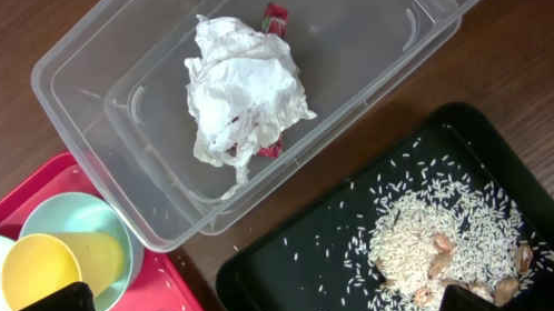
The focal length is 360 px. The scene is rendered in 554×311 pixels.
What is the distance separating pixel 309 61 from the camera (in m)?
0.354

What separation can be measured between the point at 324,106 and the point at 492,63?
0.156m

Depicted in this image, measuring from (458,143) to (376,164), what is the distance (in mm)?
76

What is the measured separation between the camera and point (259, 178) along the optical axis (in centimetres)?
25.6

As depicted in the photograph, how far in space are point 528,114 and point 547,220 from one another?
94 millimetres

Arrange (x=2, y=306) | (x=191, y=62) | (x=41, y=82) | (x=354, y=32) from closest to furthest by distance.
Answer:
(x=41, y=82)
(x=191, y=62)
(x=354, y=32)
(x=2, y=306)

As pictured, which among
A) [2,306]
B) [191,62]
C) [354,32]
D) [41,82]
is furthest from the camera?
[2,306]

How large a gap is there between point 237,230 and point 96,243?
132 mm

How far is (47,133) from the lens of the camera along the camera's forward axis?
39.0 centimetres

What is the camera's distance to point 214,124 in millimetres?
317

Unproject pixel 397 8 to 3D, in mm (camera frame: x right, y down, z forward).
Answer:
(113, -138, 345)

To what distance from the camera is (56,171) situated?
378 millimetres

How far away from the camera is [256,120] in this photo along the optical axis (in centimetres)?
32.4

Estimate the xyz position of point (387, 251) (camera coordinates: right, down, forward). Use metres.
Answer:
(0.102, 0.089, 0.334)

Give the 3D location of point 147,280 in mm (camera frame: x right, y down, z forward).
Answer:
(-133, 129, 361)

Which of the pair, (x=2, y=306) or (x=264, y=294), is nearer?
(x=264, y=294)

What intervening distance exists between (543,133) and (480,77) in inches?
2.92

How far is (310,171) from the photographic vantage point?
0.351m

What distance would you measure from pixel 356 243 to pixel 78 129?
0.262 m

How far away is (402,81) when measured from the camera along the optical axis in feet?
1.140

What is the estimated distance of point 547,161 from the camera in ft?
1.067

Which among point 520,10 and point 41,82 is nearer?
point 41,82

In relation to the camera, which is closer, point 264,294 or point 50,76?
point 50,76
